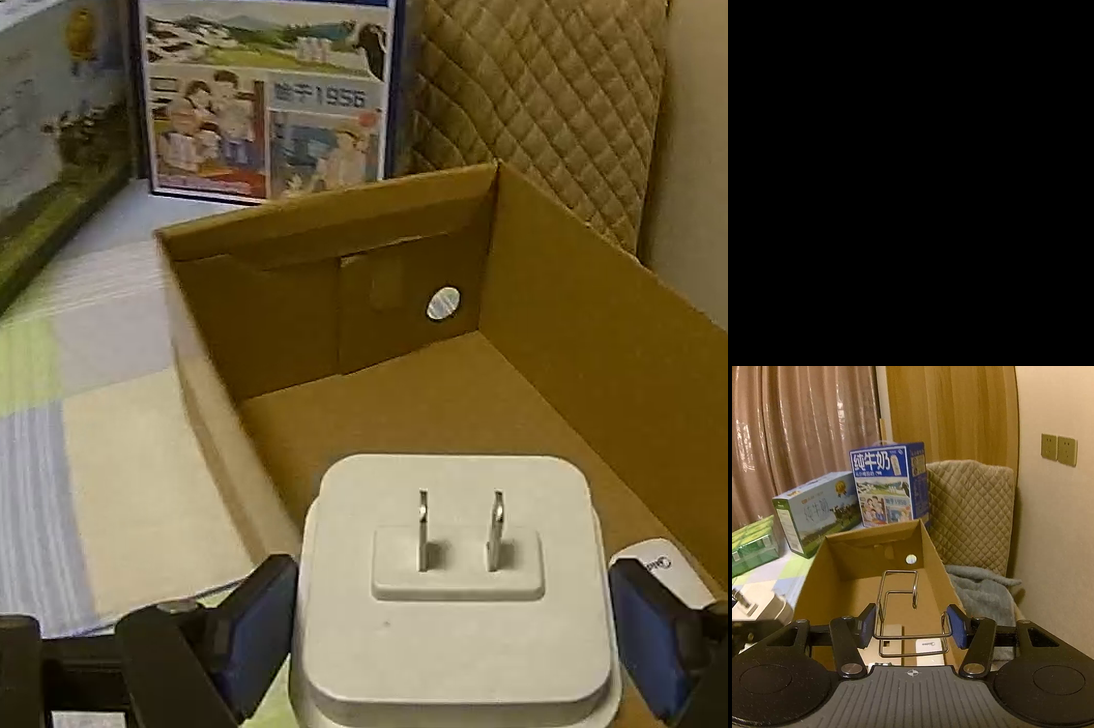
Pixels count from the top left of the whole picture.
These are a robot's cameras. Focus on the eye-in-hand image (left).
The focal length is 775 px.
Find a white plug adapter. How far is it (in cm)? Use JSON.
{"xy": [458, 617], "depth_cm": 12.2}
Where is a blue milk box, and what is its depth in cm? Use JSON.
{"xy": [272, 48], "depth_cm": 54.0}
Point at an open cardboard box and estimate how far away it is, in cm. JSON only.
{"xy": [582, 307], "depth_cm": 42.1}
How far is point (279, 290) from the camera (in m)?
0.415
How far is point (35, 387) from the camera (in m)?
0.442
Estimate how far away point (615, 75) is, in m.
0.788
